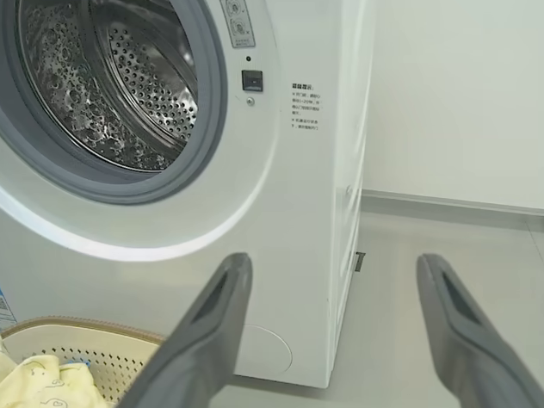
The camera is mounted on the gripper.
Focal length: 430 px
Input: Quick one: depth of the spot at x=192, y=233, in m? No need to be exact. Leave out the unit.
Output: 0.55
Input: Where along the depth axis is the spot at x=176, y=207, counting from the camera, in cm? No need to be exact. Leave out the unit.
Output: 54
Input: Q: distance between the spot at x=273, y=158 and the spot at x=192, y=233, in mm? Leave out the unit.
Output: 159
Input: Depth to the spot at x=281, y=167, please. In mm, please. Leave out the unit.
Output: 464
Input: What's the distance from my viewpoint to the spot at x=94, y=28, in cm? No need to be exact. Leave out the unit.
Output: 86
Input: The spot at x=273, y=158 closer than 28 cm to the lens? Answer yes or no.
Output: No.
